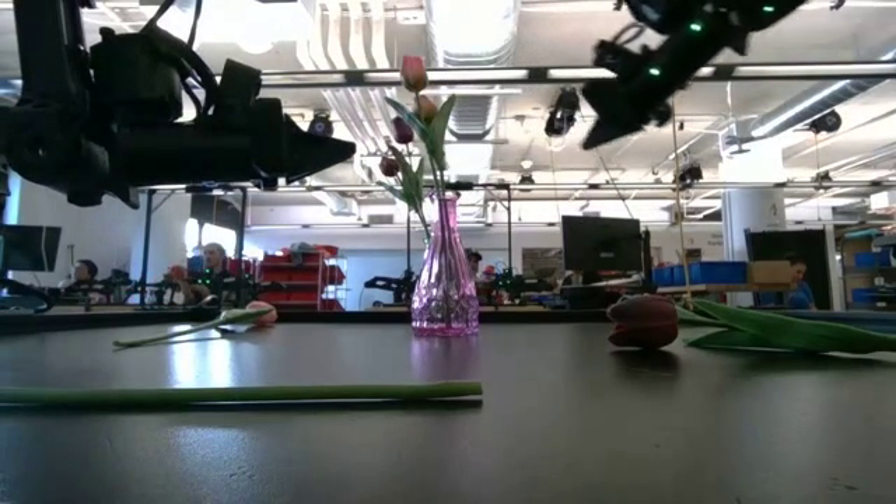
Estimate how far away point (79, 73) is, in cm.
41.0
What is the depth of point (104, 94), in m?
0.406
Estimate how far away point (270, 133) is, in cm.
36.8
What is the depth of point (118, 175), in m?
0.390
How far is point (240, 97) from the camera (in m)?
0.419
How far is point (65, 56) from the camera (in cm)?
39.4
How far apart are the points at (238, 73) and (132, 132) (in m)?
0.103
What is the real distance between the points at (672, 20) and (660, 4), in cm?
2.4
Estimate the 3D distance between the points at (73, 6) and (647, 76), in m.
0.594
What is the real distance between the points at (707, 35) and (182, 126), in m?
0.541
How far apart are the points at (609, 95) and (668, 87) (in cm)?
8.3
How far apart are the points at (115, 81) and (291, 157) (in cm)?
15.9
